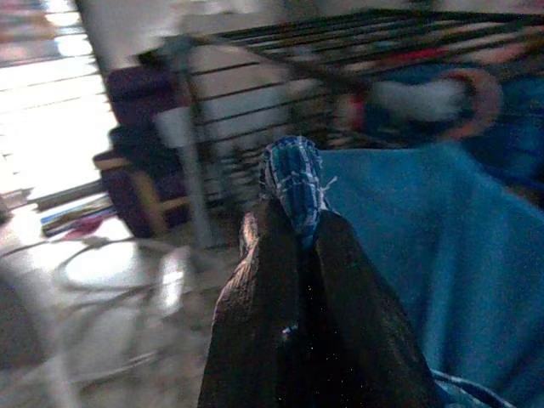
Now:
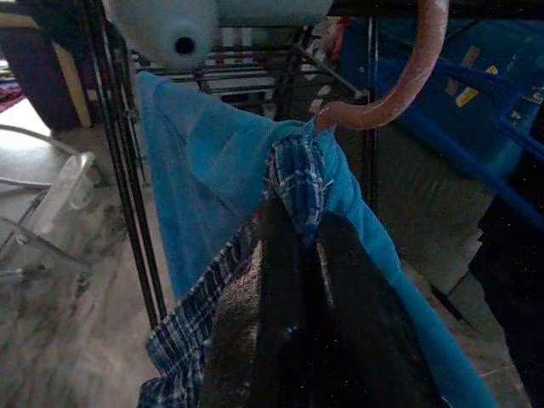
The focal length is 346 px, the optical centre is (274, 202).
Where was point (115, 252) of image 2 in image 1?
hidden
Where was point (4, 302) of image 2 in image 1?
[145, 382]
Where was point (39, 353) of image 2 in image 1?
out of view
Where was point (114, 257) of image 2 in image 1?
hidden
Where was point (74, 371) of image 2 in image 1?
out of view
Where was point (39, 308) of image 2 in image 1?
[174, 382]
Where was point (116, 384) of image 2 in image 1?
out of view
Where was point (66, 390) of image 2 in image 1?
out of view
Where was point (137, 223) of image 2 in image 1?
hidden
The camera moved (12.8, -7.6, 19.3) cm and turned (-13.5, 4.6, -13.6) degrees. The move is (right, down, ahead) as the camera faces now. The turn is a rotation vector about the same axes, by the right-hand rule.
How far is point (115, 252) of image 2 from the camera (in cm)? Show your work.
Match in image 1: hidden, so can't triangulate
Estimated depth ≈ 98.7 cm
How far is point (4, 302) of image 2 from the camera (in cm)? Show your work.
Match in image 1: (145, 382)
Lens distortion: small
Corrected for the turn = (145, 382) rotated by (13.5, -4.6, 13.6) degrees = (96, 258)
Shift in x = 96 - 4 = 92 px
Pixels from centre = 96 - 274 = -178 px
Depth = (focal length · move right - pixels from centre · move ahead) / shift = (346 · 12.8 - (-178) · 19.3) / 92 = (4428.8 - (-3435.4)) / 92 = 7864.2 / 92 = 85.5 cm
